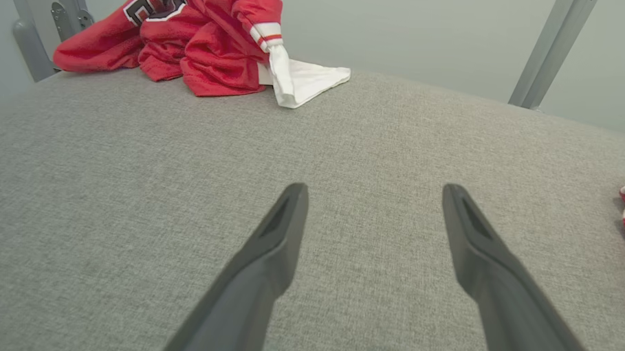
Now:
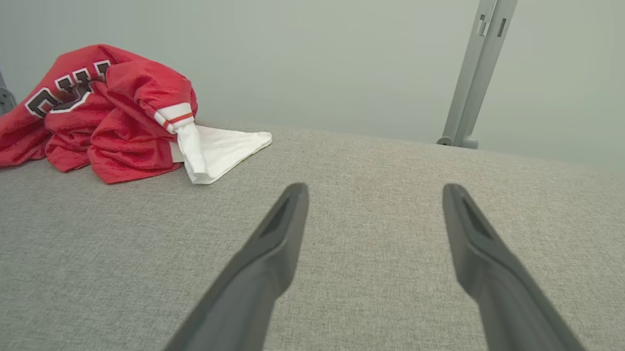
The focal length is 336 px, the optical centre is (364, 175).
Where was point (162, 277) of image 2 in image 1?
[255, 185]
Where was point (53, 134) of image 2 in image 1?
[146, 44]
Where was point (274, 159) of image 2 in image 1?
[353, 95]
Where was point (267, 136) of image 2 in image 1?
[346, 72]
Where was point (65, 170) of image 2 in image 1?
[157, 80]
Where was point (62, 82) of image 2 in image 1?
out of view
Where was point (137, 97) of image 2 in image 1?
[235, 10]
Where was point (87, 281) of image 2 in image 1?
[185, 178]
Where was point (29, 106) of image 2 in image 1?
[127, 11]
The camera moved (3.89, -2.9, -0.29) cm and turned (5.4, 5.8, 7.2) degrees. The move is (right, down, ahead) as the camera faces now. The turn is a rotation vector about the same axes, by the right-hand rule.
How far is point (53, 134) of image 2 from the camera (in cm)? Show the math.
Same point in image 1: (146, 44)
Lens distortion: too large to triangulate
Depth by eye ≈ 29.3 cm
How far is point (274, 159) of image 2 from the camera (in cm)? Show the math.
Same point in image 1: (353, 95)
Lens distortion: small
Corrected for the turn = (353, 95) rotated by (-5.4, -5.8, -7.2) degrees = (311, 131)
Shift in x = 311 - 274 = 37 px
Pixels from centre = 311 - 364 = -53 px
Depth = (focal length × move right - pixels from centre × move ahead) / shift = (336 × 3.89 - (-53) × (-0.29)) / 37 = (1307.04 - 15.37) / 37 = 1291.67 / 37 = 34.9 cm
